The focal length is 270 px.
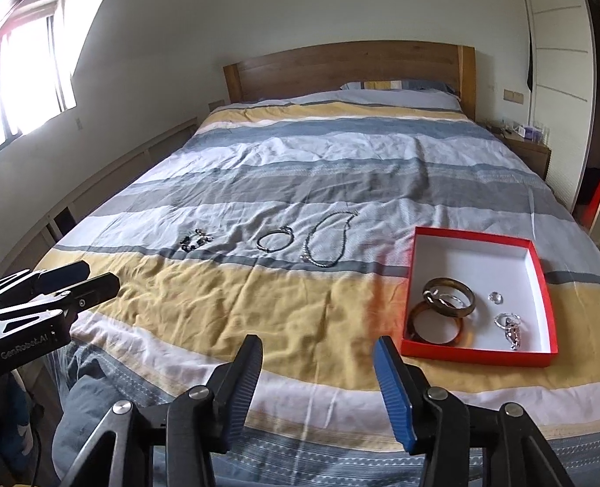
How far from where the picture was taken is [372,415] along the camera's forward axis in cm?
22.2

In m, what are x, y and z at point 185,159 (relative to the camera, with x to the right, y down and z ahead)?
(-0.553, -0.415, 1.186)

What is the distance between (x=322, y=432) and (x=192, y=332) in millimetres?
224

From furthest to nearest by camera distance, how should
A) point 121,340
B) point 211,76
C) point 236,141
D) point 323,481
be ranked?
point 211,76
point 236,141
point 121,340
point 323,481

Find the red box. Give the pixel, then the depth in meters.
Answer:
(481, 288), 0.318 meters

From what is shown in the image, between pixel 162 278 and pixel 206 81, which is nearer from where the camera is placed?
pixel 162 278

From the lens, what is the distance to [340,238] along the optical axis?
1.523 ft

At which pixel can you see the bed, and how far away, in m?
(312, 158), 0.819 m

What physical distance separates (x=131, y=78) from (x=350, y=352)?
7.318ft

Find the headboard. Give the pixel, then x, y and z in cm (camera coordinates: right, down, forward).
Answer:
(347, 69), at (30.6, -124.0, 159.4)

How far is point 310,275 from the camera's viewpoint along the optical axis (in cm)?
40.9

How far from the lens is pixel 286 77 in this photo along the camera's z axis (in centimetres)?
175.6

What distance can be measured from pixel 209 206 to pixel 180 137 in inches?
73.45

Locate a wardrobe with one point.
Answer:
(574, 84)

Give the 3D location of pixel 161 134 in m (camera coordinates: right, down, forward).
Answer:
(-1.137, -0.918, 1.880)

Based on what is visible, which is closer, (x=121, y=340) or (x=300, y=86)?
(x=121, y=340)

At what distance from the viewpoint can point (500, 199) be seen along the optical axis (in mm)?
477

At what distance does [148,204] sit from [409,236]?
2.601 feet

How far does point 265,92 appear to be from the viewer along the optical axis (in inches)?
73.74

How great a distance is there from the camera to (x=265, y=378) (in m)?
0.280

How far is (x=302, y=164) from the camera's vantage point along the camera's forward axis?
0.788 m
